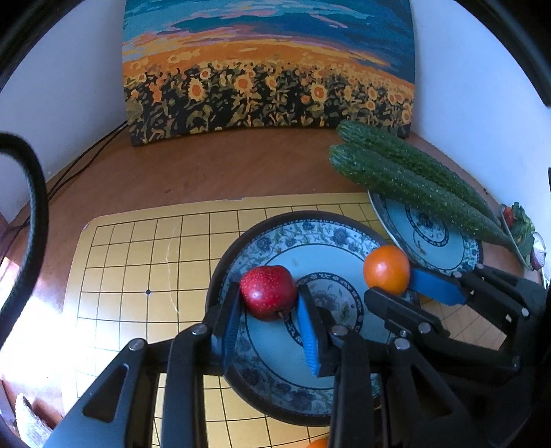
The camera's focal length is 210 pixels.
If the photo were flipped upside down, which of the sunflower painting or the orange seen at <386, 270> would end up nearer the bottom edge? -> the sunflower painting
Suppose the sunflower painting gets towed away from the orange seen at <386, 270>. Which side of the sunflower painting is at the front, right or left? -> left
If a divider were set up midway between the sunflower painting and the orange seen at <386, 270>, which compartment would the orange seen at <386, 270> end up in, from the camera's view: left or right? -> right
